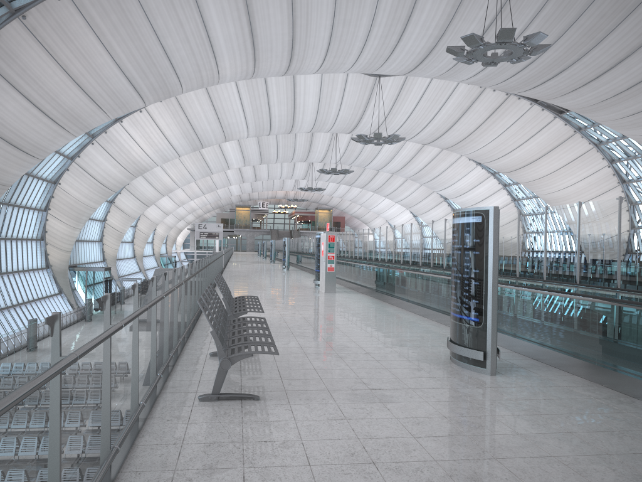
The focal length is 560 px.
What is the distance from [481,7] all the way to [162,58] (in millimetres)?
15347

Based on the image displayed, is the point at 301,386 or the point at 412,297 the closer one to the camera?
the point at 301,386

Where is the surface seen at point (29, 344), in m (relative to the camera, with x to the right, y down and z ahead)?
(-1.13, 0.40, 2.15)

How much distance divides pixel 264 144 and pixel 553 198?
99.8 feet

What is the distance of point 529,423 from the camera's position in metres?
4.47

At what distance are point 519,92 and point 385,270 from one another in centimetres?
2562

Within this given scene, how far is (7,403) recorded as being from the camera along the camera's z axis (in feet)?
5.57

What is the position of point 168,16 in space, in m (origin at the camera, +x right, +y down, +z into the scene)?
(-6.64, -9.75, 24.20)

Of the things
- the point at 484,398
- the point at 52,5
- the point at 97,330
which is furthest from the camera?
the point at 52,5

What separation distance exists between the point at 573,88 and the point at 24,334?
35.5m

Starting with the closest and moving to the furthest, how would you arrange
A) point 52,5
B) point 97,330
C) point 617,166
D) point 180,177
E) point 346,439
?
point 97,330
point 346,439
point 52,5
point 617,166
point 180,177

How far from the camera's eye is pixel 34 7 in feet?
71.5

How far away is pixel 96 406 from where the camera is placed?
3252mm

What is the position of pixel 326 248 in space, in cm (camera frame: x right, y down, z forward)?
(16, 22, 1686)

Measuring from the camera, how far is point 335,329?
9.35 meters

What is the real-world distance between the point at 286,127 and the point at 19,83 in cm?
2603

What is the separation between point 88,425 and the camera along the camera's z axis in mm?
3078

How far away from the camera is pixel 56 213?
42971 mm

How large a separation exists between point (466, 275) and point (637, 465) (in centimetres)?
309

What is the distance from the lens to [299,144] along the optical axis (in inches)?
2464

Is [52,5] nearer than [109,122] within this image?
Yes

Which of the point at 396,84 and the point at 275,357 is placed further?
the point at 396,84

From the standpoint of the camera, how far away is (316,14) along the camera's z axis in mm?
26025
